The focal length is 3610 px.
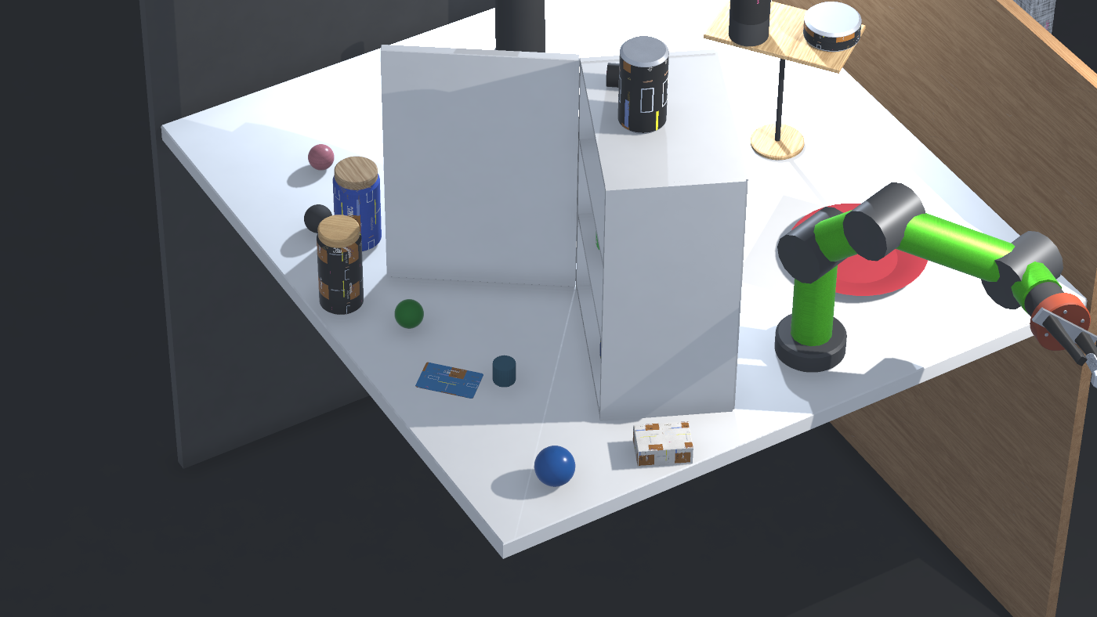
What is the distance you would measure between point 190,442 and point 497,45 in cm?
117.6

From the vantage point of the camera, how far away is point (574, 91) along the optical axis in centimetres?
502.4

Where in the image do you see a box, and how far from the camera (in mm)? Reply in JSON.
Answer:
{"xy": [663, 444], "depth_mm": 4981}

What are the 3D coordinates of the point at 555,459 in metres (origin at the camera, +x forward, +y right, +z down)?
(4.925, 0.009, 0.206)

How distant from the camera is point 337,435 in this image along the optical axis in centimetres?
609.1

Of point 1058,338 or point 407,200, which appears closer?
point 1058,338

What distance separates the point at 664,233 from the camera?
4840mm

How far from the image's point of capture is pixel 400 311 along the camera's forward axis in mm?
5174

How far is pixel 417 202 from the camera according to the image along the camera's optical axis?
518.0cm

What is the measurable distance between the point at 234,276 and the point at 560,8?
2.235 feet

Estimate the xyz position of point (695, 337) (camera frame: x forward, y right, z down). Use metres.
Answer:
(4.974, 0.203, 0.041)

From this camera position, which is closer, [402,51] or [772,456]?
[402,51]

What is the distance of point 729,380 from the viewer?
198.24 inches

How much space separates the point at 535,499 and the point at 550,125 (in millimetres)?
534

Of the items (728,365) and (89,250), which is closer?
(728,365)

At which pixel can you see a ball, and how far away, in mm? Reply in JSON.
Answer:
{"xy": [555, 466], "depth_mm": 4923}

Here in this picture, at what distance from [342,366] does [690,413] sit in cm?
115.4

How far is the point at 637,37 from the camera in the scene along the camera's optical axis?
4.826 metres

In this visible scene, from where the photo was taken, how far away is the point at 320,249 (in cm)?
514.5
